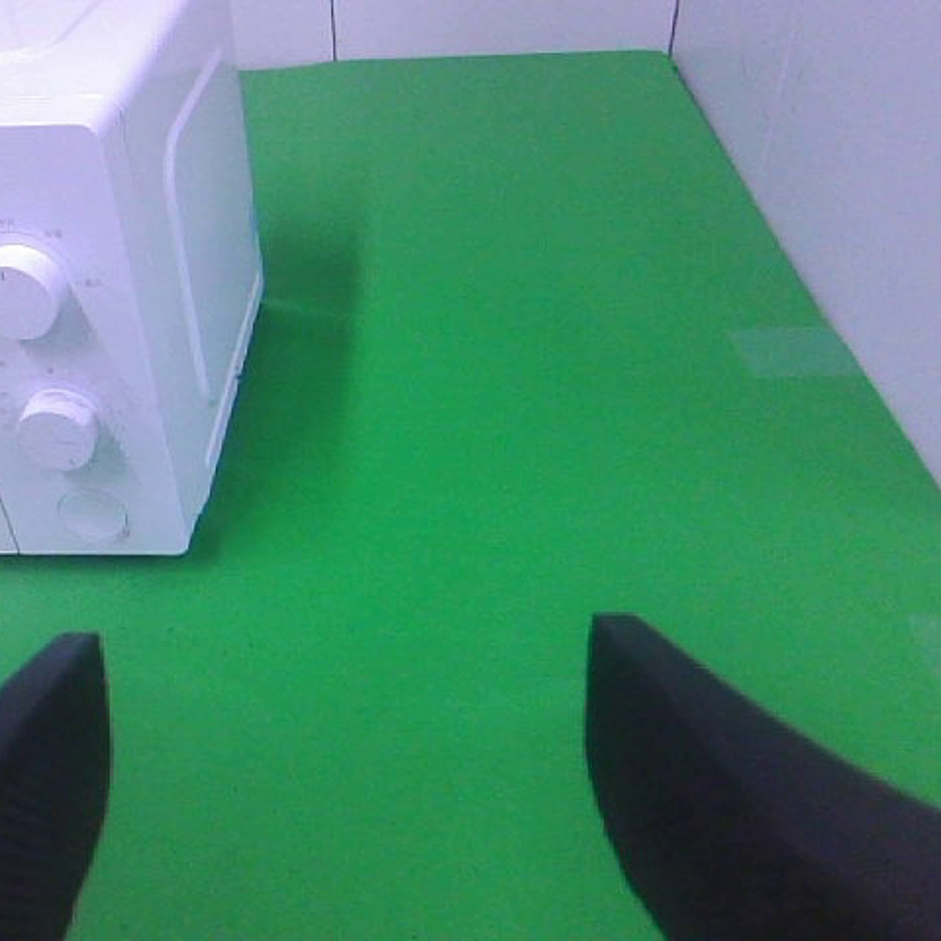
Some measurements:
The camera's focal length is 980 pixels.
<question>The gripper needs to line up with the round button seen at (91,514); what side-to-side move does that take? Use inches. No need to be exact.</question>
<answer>Left by 5 in</answer>
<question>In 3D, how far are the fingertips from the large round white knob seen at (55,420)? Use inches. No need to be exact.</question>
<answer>About 14 in</answer>
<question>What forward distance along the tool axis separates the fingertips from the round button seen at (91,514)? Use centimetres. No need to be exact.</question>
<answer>About 35 cm</answer>
